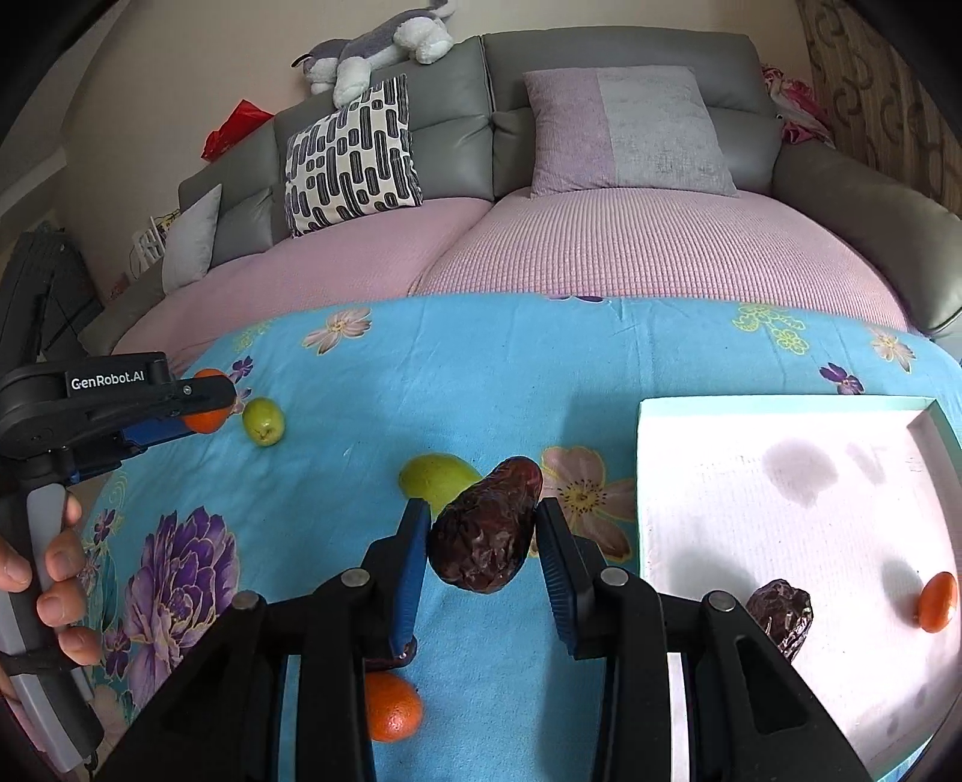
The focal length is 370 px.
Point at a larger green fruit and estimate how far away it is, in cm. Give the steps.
Location: (436, 479)
Edge pixels: (411, 497), (459, 458)
Apparent size = √((459 − 411)² + (497 − 458)²) = 62 px
Real size ≈ 3.3 cm
Depth = focal length × real size / apparent size = 370 × 3.3 / 62 = 19.7 cm
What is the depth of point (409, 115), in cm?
74.6
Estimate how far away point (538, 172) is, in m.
0.60
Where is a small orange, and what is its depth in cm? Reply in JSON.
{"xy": [395, 710], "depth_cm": 11.4}
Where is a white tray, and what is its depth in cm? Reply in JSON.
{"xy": [746, 473], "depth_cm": 17.1}
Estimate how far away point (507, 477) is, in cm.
12.8
